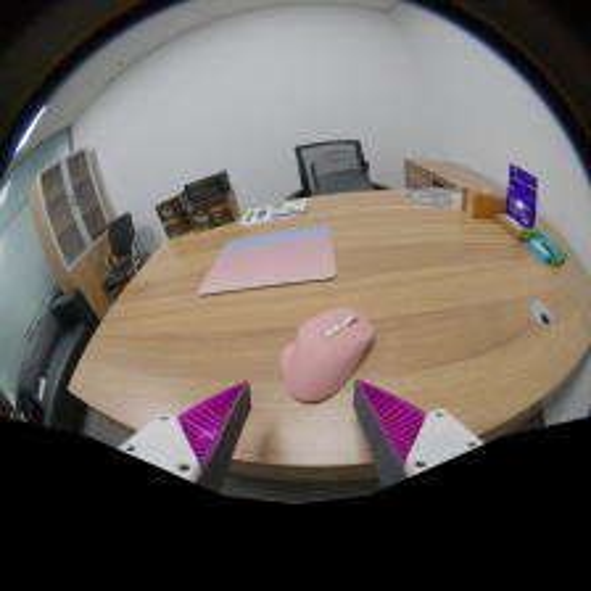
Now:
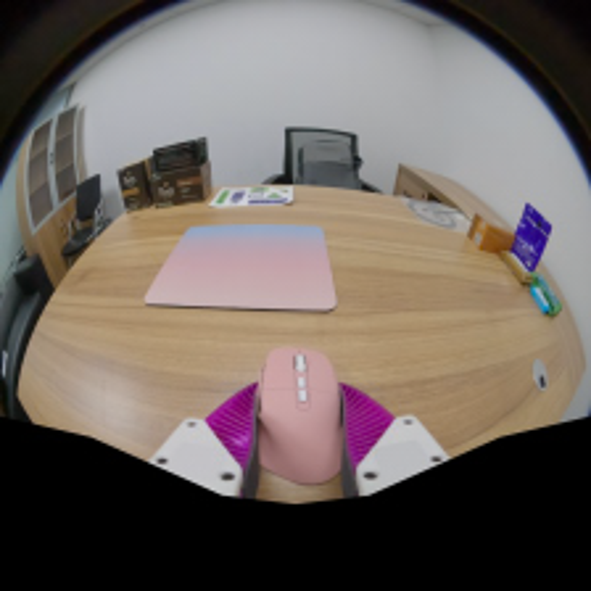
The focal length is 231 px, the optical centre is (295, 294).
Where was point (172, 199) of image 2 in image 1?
[208, 223]
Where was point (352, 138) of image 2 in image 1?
[356, 144]
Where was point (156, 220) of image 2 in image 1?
[198, 241]
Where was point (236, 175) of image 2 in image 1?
[260, 197]
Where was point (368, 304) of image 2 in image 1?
[361, 271]
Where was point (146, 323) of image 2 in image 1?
[201, 306]
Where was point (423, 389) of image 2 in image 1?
[405, 321]
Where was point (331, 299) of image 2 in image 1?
[332, 270]
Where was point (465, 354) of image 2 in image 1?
[448, 297]
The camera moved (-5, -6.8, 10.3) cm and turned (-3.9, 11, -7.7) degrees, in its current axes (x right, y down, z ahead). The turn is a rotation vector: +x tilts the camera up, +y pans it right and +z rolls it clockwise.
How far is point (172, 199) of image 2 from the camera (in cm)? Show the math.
Same point in image 1: (208, 223)
Lens distortion: too large to triangulate
Depth by eye ≈ 50.6 cm
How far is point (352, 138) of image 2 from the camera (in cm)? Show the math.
Same point in image 1: (356, 144)
Lens distortion: too large to triangulate
Depth by eye ≈ 110.0 cm
